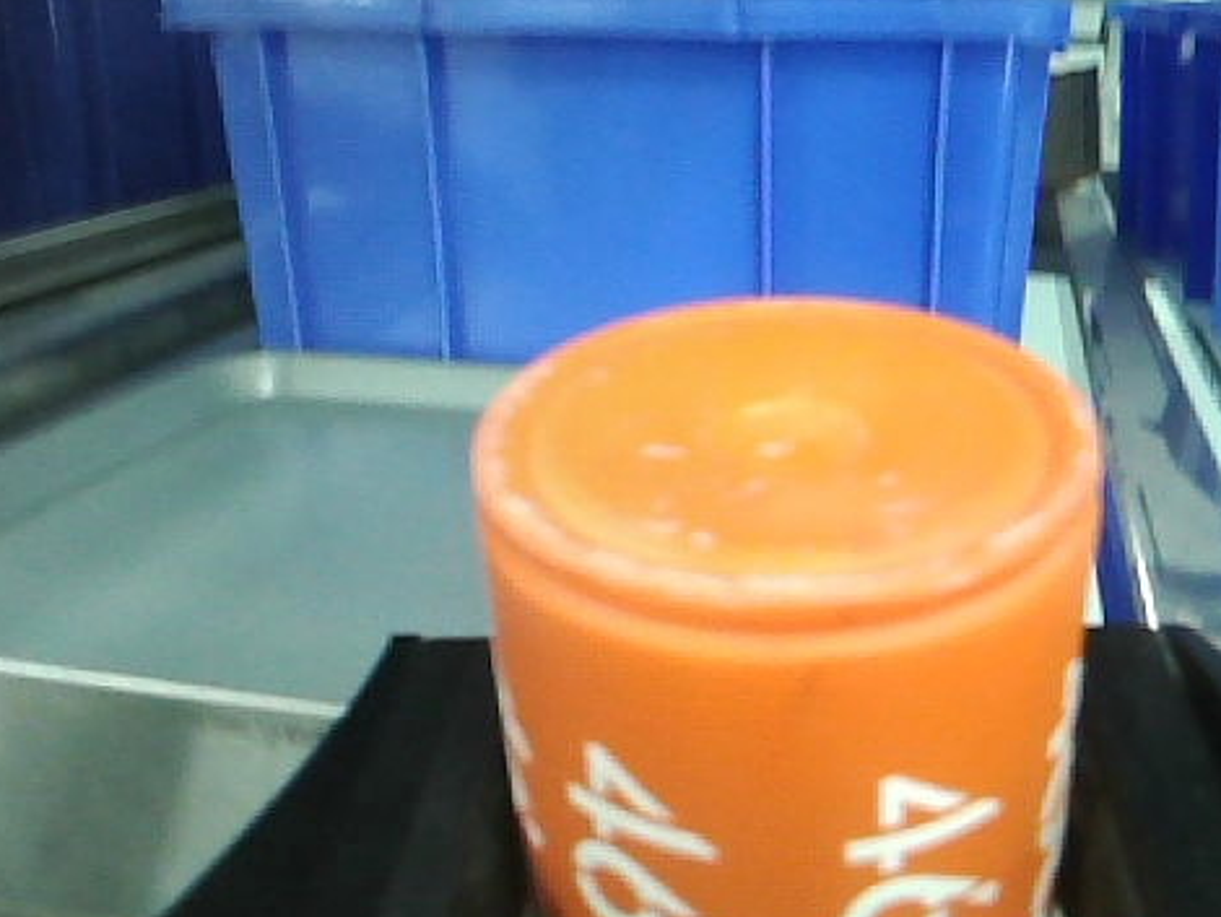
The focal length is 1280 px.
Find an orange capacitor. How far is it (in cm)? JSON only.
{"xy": [788, 642], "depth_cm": 7.3}
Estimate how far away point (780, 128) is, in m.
0.497
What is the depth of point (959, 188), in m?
0.497
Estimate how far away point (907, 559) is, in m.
0.075
